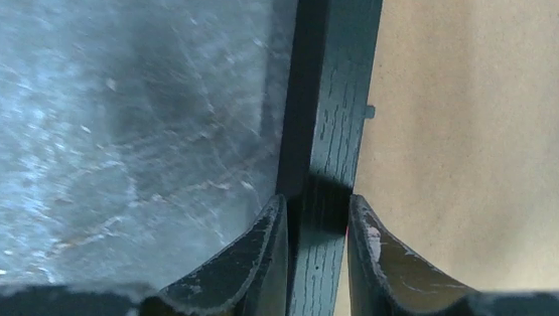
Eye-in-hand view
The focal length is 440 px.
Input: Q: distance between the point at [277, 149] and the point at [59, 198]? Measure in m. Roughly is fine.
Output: 0.07 metres.
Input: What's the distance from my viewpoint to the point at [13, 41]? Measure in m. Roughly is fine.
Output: 0.13 metres.
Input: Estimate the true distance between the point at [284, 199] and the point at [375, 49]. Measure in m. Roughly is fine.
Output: 0.06 metres.
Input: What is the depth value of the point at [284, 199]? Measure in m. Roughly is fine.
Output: 0.14 metres.
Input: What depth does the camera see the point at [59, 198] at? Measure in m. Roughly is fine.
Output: 0.14 metres.
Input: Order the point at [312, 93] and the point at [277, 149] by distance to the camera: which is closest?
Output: The point at [312, 93].
